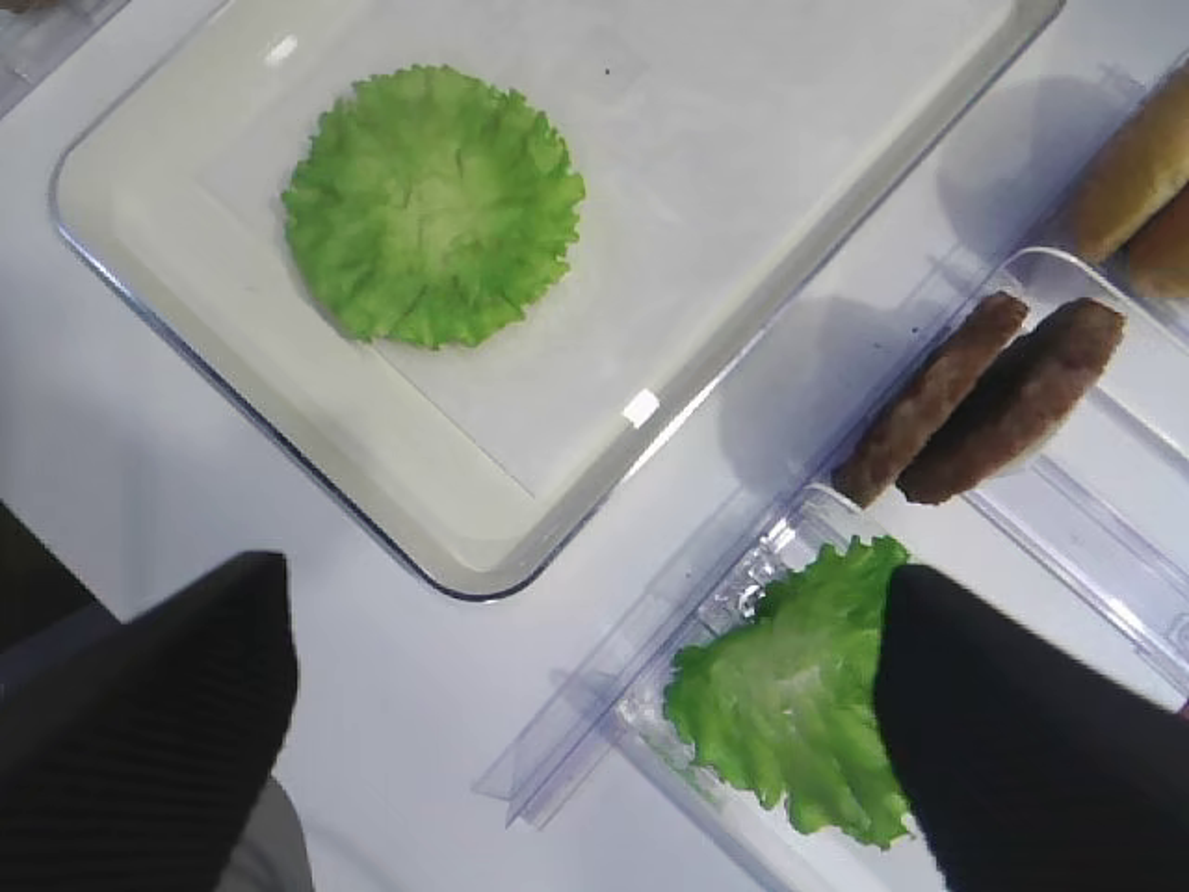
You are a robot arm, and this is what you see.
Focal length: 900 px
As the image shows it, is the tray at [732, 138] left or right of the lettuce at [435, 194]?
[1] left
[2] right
[2] right
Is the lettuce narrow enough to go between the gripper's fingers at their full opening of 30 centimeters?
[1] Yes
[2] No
[1] Yes
